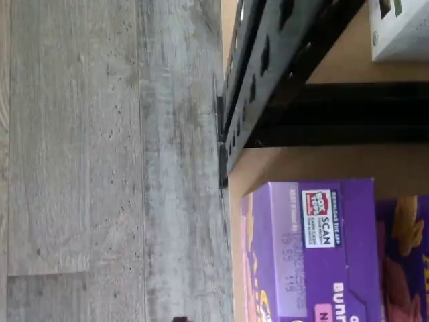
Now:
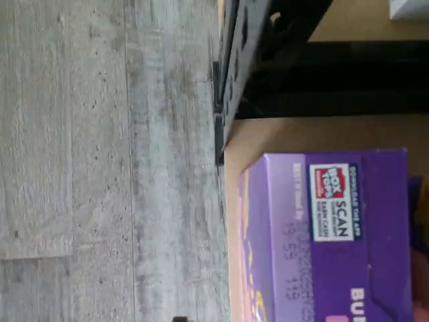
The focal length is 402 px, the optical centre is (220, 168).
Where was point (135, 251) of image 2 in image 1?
[146, 267]
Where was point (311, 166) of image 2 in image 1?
[303, 191]
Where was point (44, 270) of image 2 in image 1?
[63, 284]
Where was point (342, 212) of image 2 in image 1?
[326, 226]
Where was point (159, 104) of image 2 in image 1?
[169, 134]
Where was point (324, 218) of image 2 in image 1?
[313, 230]
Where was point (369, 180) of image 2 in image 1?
[345, 201]
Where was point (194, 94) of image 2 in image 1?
[199, 124]
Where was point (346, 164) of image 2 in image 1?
[329, 190]
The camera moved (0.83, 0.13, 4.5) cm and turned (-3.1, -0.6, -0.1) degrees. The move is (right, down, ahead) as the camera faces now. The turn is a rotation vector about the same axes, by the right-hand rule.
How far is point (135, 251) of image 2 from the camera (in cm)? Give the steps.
In image 1: (146, 267)
Lens distortion: small
Corrected for the turn = (146, 267) rotated by (3.1, 0.6, 0.1) degrees = (151, 244)
Parallax in x = 151 - 135 = 16 px
Pixels from centre = 151 - 220 = -69 px
Depth = (focal length * move right - pixels from centre * move ahead) / parallax = (402 * 0.83 - (-69) * 4.5) / 16 = (333.66 - (-310.5)) / 16 = 644.16 / 16 = 40.3 cm
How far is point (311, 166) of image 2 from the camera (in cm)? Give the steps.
In image 1: (303, 191)
Lens distortion: small
Corrected for the turn = (303, 191) rotated by (3.1, 0.6, 0.1) degrees = (307, 169)
Parallax in x = 307 - 311 = -4 px, too small to triangulate
Depth ≈ 13.2 cm
